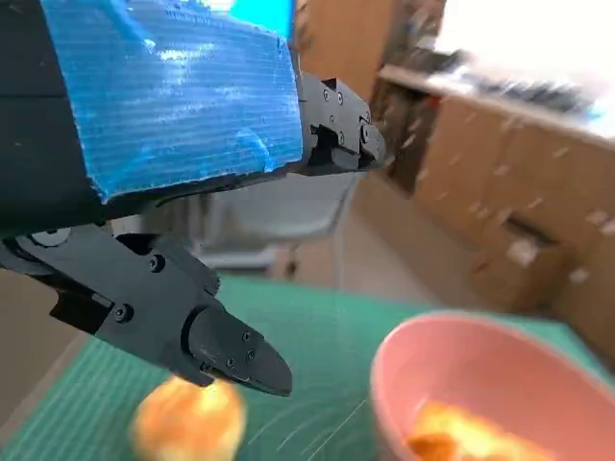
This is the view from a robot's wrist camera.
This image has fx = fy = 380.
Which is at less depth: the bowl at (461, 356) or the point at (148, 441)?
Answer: point at (148, 441)
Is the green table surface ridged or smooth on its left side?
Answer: Ridged
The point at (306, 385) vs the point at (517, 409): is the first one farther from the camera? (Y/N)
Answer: Y.
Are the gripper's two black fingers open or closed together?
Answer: The gripper's fingers are open, with a gap between them.
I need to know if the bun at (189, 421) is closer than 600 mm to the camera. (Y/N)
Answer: Y.
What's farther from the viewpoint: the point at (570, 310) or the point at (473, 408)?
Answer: point at (570, 310)
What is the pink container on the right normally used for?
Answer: Holding food
